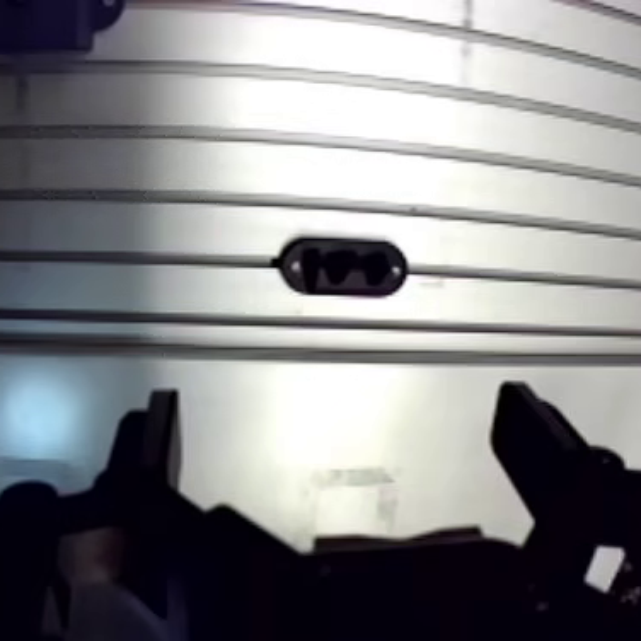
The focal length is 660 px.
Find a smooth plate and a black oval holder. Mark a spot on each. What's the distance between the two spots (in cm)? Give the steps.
Smooth plate: pixel (239, 410), depth: about 55.6 cm
Black oval holder: pixel (345, 266), depth: about 50.2 cm
Offset across the image: about 14.3 cm
Depth offset = 55.6 - 50.2 = 5.4 cm
Straight-line distance = sqrt(offset across the image^2 + depth offset^2) = sqrt(14.3^2 + 5.4^2) = 15.3 cm
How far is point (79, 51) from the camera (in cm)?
44.9
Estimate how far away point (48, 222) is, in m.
0.50
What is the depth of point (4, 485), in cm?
57.2
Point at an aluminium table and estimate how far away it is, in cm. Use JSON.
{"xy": [186, 169], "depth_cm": 48.8}
